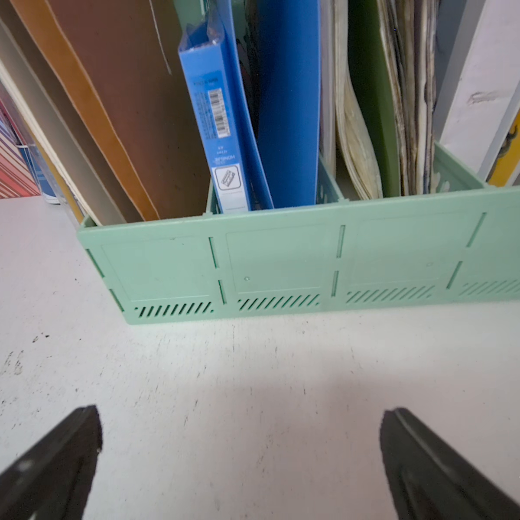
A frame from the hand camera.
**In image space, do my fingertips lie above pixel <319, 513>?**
Yes.

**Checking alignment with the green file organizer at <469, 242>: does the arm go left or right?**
Right.

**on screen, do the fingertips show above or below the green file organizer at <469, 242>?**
Below.

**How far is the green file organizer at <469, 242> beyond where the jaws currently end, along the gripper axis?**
10.6 centimeters.

